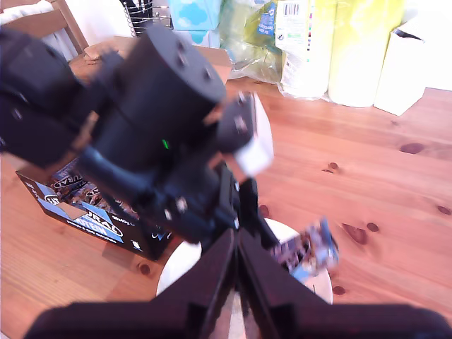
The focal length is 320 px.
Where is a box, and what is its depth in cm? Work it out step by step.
Position in the image: (402, 78)
Endpoints: (384, 61), (425, 71)
Size in pixels = √((425 - 384)² + (71 - 61)²) = 42 px
Physical size ≈ 7.5 cm
Distance from the camera = focal length × physical size / size in pixels = 320 × 7.5 / 42 = 57.1 cm
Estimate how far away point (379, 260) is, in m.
0.407
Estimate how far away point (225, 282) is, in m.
0.096
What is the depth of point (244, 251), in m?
0.107
